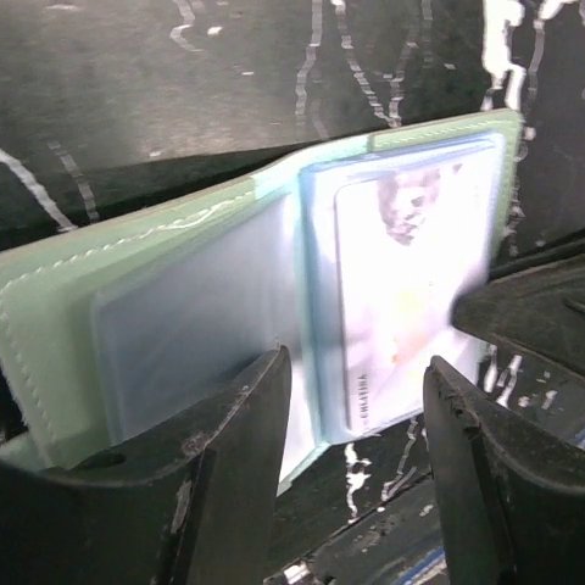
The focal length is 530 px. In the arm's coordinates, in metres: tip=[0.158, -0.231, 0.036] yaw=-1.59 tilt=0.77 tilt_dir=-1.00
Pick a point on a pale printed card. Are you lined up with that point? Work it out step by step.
Pale printed card: at (402, 269)
Where the gripper would land if lowered vertically: (326, 341)
Error right in the image ≈ 0.026 m
Error up in the image ≈ 0.017 m
Image right, in the arm's axes = (cos(yaw), sin(yaw)) = (cos(-1.59), sin(-1.59)) = (-0.019, -1.000)
Image up, in the arm's axes = (-sin(yaw), cos(yaw)) = (1.000, -0.019)
Move = error right × image right + error up × image up = 0.026 × (-0.019, -1.000) + 0.017 × (1.000, -0.019) = (0.017, -0.026) m
New position = tip + move = (0.158, -0.231) + (0.017, -0.026) = (0.175, -0.257) m
Distance to move = √(0.017² + (-0.026)²) = 0.031 m
Lined up (within 0.02 m)? 0.031 ≥ 0.02, so no
